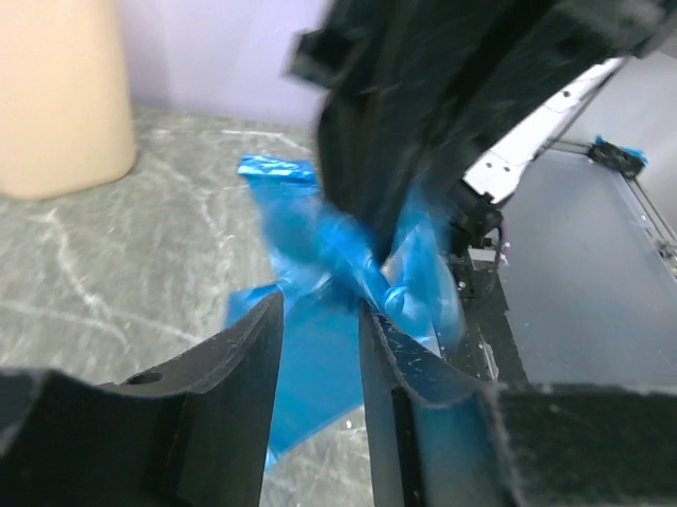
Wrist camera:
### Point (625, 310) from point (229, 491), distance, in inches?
30

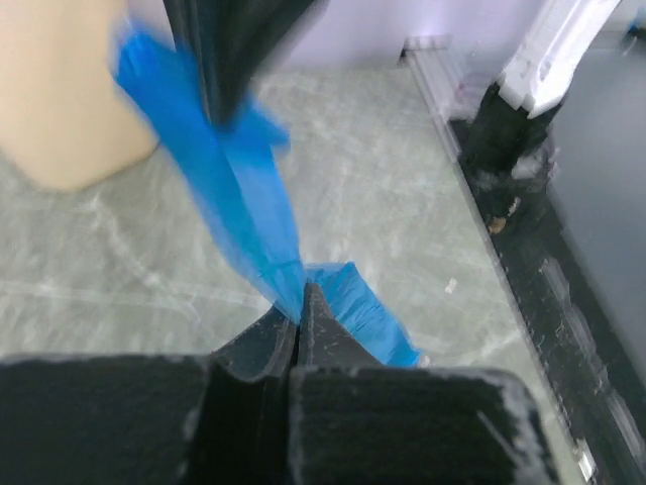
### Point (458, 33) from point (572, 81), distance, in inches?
9

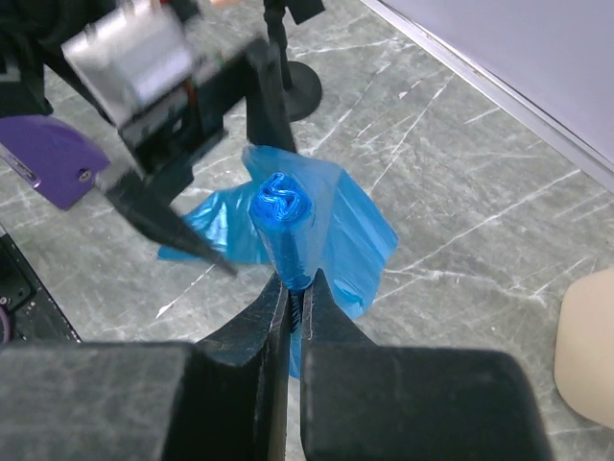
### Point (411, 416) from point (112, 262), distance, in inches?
25

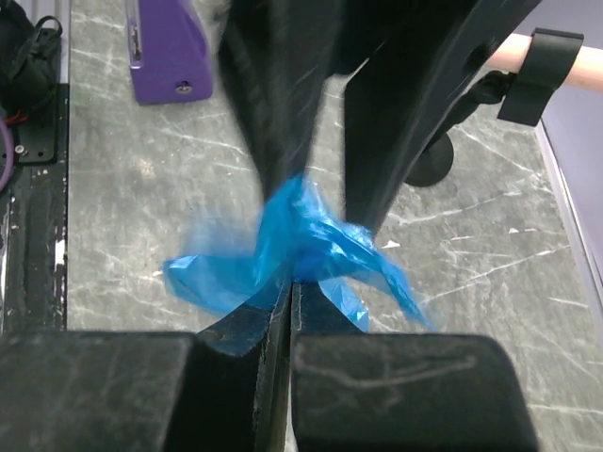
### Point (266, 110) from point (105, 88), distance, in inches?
20

